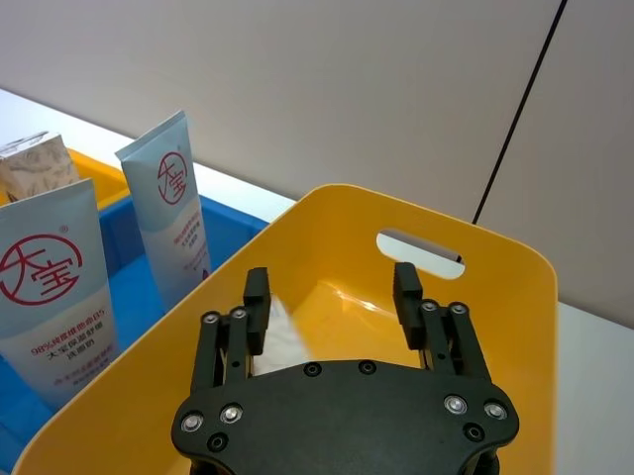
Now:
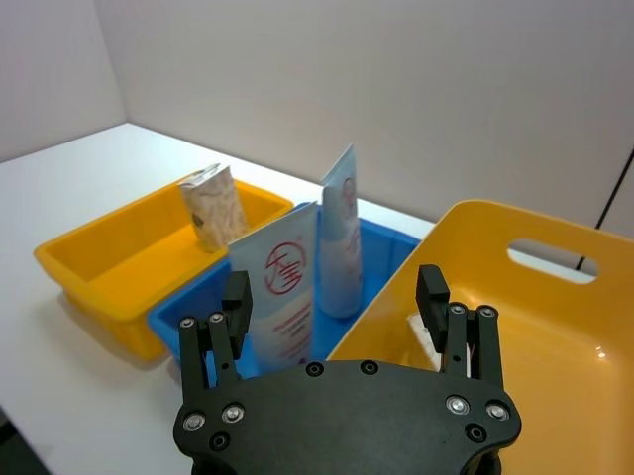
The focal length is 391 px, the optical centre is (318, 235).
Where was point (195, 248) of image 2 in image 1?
hidden
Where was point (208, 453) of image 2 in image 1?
on the gripper
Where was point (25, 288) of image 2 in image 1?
out of view
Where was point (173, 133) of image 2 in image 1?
[36, 97]
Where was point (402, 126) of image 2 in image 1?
[279, 101]
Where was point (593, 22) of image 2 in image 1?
out of view
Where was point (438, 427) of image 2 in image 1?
on the gripper
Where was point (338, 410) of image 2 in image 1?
on the gripper
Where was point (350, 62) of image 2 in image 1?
[220, 22]
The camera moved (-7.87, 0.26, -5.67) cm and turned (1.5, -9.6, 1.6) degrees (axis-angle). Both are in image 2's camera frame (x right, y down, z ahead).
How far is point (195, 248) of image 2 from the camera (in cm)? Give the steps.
Same point in image 1: hidden, so can't triangulate
Depth by eye ≈ 50.3 cm
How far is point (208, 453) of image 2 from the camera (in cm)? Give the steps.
Same point in image 1: it moves with the camera, so can't triangulate
Depth by eye ≈ 9.5 cm
